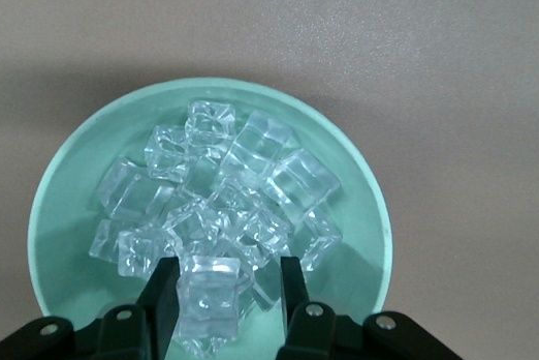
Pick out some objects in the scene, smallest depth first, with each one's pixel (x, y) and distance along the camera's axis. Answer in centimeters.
- clear ice cube: [207, 287], 15.9 cm
- clear ice cube: [210, 126], 16.2 cm
- clear ice cube: [253, 154], 16.3 cm
- clear ice cube: [299, 182], 16.4 cm
- clear ice cube: [165, 155], 16.6 cm
- clear ice cube: [122, 172], 16.7 cm
- clear ice cube: [316, 235], 16.9 cm
- clear ice cube: [140, 250], 16.9 cm
- clear ice cube: [271, 231], 16.9 cm
- clear ice cube: [190, 233], 16.9 cm
- clear ice cube: [230, 206], 17.0 cm
- clear ice cube: [201, 178], 17.0 cm
- clear ice cube: [104, 244], 17.0 cm
- clear ice cube: [207, 348], 17.1 cm
- clear ice cube: [266, 287], 17.3 cm
- clear ice cube: [246, 302], 17.5 cm

